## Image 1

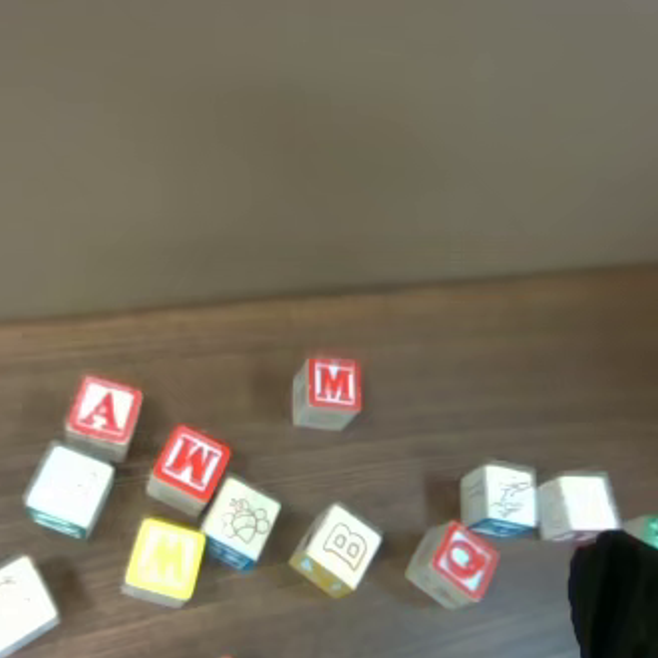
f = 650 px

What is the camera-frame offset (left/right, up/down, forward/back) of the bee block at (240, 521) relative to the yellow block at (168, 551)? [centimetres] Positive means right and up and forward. [3.1, 0.9, 1.4]
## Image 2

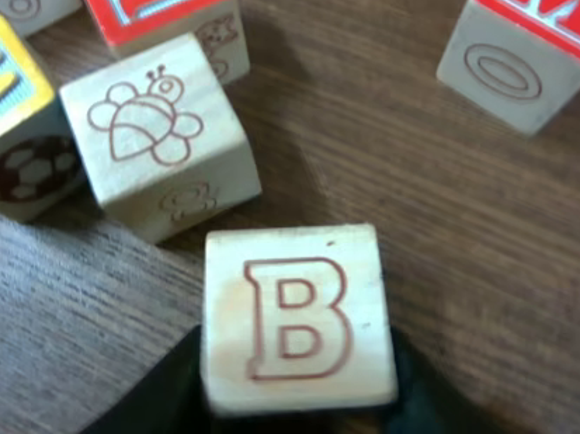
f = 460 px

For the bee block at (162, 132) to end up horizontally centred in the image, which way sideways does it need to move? right
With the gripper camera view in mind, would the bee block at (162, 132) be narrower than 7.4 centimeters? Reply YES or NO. YES.
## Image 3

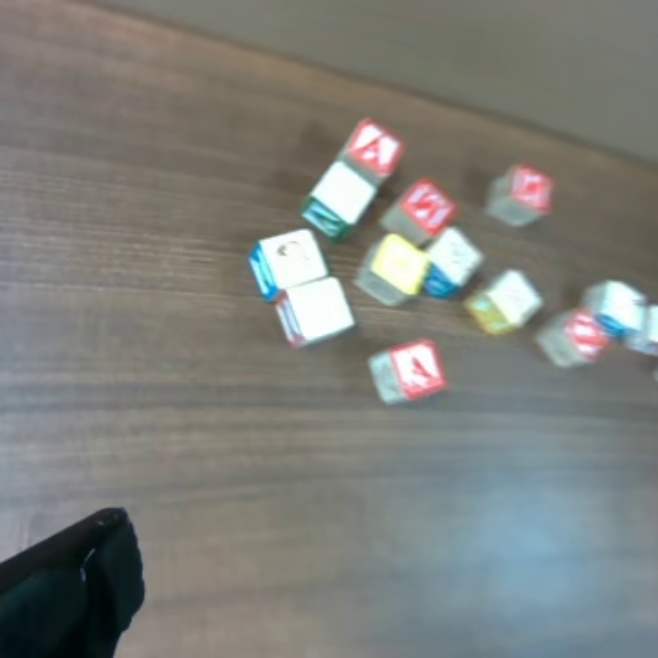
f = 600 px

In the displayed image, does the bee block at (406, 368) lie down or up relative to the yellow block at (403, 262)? down
